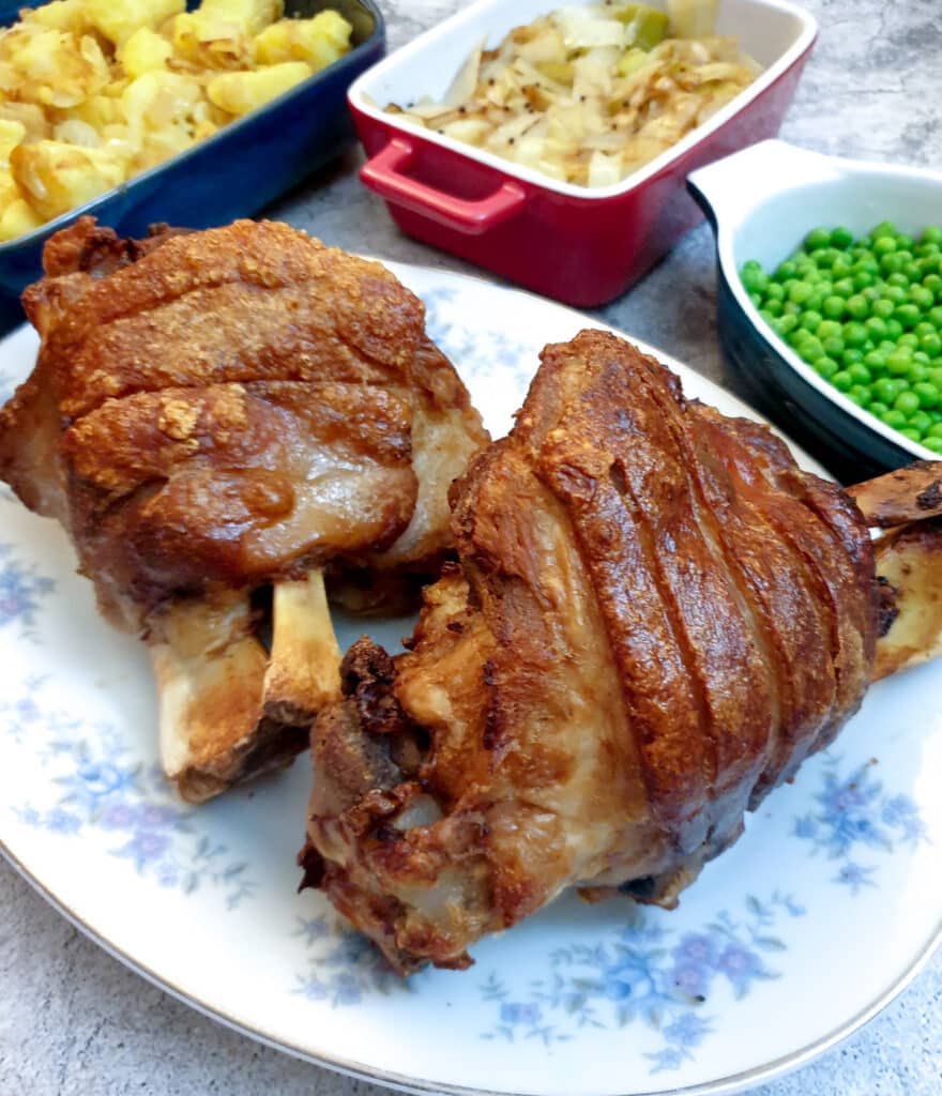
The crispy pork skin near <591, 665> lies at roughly 0.322 m from the camera.
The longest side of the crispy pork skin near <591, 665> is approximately 0.140 m.
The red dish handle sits 0.498 m from the camera.
